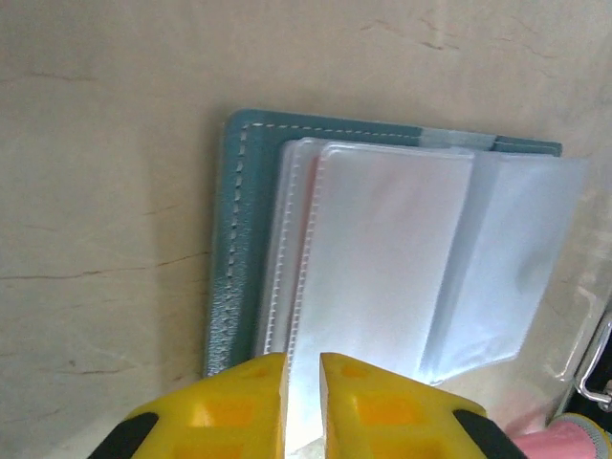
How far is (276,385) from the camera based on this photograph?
72 millimetres

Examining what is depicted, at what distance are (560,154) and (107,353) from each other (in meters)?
0.20

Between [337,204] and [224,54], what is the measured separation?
0.04 m

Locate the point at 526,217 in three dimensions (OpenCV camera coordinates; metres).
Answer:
(0.086, -0.005, 0.141)

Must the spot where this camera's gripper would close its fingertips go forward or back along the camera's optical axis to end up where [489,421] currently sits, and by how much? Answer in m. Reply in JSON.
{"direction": "back", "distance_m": 0.033}

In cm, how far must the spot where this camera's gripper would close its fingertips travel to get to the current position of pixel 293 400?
1.7

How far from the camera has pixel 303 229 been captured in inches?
3.37

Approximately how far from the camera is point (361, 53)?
0.09m

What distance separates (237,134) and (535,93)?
13.0cm

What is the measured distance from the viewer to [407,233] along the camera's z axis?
10.7cm

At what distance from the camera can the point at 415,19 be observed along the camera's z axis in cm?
9.7

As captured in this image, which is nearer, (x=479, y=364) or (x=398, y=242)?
(x=398, y=242)

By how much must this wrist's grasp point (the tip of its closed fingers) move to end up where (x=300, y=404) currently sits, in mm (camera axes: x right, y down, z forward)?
(-1, 14, 14)

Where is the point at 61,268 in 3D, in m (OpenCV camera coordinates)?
(-0.043, 0.007, 0.068)

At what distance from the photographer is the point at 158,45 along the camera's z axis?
0.07m

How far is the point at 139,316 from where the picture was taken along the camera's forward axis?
80 millimetres

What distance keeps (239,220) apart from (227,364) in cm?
3.8

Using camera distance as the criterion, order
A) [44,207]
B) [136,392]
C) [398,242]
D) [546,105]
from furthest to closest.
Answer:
[546,105] > [398,242] > [136,392] > [44,207]

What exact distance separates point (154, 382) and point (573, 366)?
421 mm

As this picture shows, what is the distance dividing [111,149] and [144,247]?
20 millimetres

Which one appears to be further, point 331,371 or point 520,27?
point 520,27

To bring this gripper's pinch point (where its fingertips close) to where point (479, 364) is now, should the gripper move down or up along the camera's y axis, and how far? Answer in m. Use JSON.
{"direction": "down", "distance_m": 0.024}

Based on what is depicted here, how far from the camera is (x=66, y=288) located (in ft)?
0.23

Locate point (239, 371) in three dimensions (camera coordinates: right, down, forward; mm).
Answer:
(-13, 30, 79)

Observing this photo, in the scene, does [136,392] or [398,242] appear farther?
[398,242]

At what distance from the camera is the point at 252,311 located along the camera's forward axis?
89 mm

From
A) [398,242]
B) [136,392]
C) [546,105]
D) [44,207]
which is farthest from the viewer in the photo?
[546,105]
